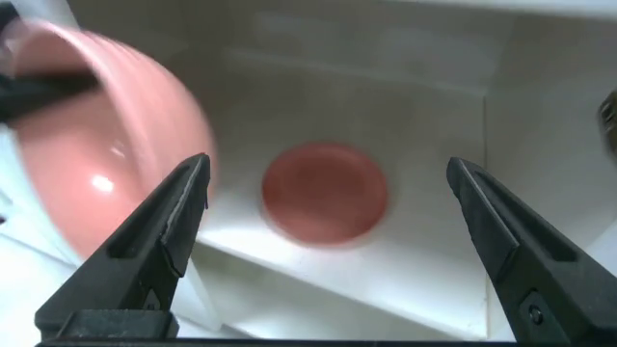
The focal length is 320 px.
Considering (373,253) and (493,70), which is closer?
(373,253)

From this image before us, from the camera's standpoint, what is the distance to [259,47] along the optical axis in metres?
0.746

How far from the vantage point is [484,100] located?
0.618 metres

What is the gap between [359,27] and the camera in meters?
0.626

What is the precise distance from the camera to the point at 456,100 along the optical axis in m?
0.639

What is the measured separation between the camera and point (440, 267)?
14.27 inches

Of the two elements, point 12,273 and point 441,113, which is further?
point 12,273

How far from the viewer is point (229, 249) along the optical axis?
1.266 ft

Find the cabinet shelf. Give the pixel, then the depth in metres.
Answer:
(423, 260), 0.369 metres

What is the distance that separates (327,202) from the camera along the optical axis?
413mm

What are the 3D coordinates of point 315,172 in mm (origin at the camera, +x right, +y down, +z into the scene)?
(11, -3, 442)

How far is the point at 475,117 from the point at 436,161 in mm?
178

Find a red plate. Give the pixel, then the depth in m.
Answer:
[324,193], 0.424 m

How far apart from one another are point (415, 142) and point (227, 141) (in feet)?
1.097

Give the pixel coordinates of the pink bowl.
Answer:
[92,145]

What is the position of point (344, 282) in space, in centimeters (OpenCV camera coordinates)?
(4.1, 12.1, 34.7)

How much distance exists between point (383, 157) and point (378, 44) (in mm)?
263

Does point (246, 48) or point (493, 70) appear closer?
point (493, 70)

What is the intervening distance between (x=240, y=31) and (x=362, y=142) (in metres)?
0.422

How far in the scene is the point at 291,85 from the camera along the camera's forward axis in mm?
702
